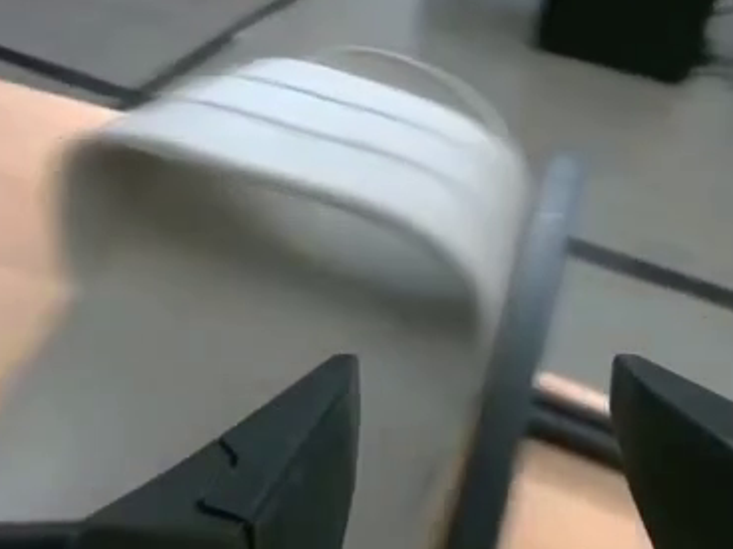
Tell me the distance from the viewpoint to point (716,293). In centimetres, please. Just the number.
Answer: 158.3
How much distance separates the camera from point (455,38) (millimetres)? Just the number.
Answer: 2454
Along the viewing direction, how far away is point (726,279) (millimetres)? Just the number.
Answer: 1606
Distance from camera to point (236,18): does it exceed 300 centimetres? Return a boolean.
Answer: false
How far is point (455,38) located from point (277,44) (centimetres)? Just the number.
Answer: 66.2
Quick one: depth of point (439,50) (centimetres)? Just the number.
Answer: 238.6
